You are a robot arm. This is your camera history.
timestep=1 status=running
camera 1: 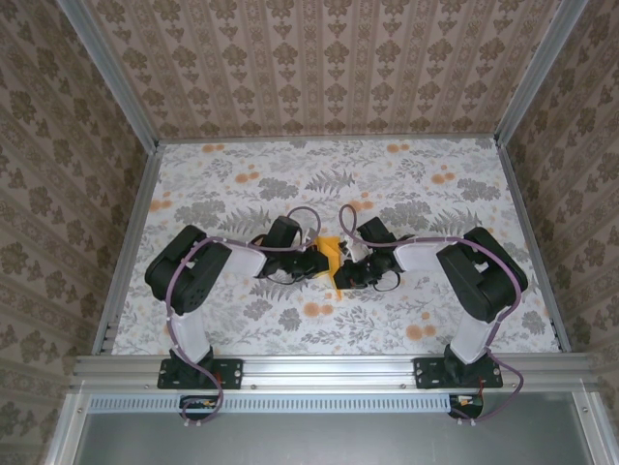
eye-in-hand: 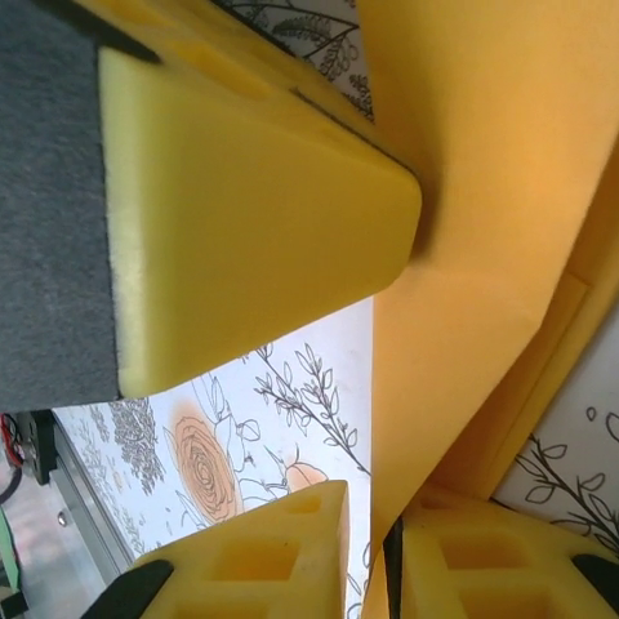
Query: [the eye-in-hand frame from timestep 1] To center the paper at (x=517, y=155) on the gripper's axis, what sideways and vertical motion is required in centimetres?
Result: 1.7 right, 6.3 up
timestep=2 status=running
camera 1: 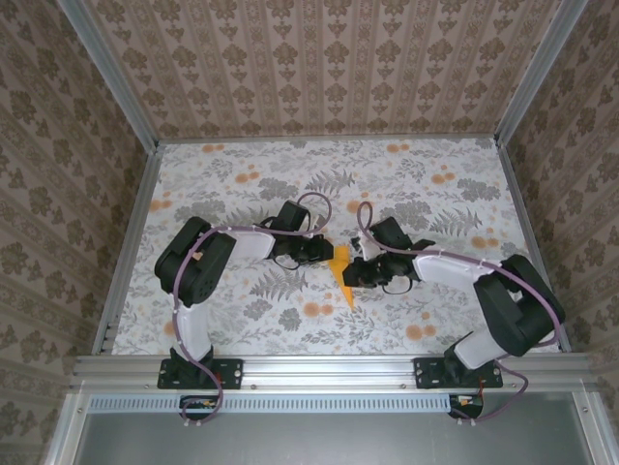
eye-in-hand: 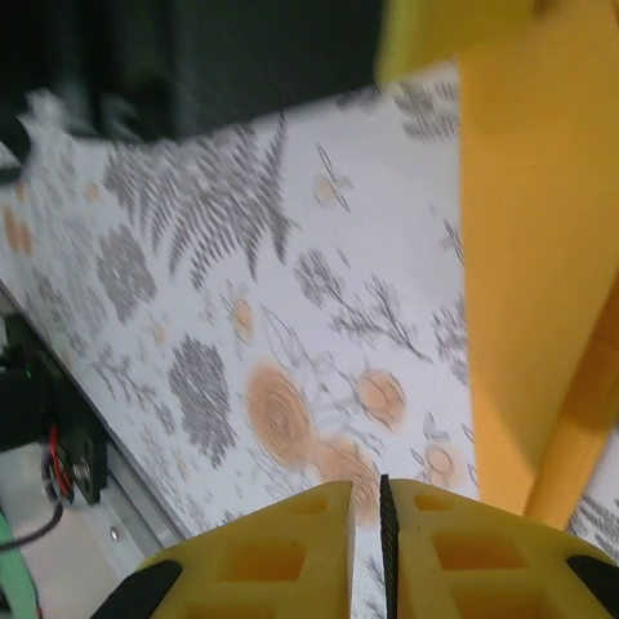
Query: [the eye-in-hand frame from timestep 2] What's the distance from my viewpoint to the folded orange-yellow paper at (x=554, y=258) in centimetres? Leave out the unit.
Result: 10.7
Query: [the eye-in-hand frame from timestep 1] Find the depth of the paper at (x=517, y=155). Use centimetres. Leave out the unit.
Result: 6.0
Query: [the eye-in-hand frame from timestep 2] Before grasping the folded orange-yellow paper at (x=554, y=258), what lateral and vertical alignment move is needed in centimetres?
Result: 4.0 right, 3.6 up
